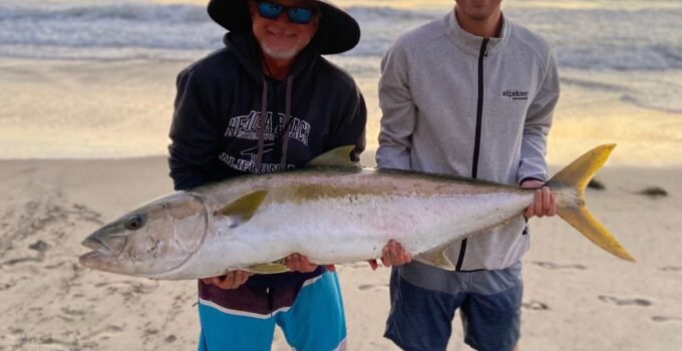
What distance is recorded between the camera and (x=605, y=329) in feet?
14.8

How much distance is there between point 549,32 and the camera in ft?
59.7

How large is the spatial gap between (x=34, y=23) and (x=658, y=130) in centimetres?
1720

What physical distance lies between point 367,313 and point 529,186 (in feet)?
6.84

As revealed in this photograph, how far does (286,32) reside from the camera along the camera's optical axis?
285 centimetres

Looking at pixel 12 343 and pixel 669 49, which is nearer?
pixel 12 343

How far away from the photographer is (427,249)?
286cm

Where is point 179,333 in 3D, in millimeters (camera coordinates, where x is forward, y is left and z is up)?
(4516, 1110, -1083)

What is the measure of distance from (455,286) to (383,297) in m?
1.84

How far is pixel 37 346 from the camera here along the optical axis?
4.25 metres

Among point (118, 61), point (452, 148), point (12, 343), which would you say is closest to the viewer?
point (452, 148)

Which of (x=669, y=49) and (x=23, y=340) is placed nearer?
(x=23, y=340)

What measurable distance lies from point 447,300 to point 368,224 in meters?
0.78

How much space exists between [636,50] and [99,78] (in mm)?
12087

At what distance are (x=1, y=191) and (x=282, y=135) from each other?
475cm

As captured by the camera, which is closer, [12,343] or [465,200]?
[465,200]

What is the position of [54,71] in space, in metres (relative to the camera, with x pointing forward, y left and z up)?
(13.31, 5.79, 2.10)

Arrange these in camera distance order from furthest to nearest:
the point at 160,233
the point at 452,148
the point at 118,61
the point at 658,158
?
the point at 118,61 → the point at 658,158 → the point at 452,148 → the point at 160,233

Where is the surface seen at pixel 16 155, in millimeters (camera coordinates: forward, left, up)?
(7762, 3823, 230)

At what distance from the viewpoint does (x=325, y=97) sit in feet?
9.78

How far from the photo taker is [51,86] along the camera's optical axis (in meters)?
12.1

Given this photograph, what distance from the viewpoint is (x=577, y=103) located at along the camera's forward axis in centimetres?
1109

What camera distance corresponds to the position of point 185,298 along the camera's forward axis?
494cm
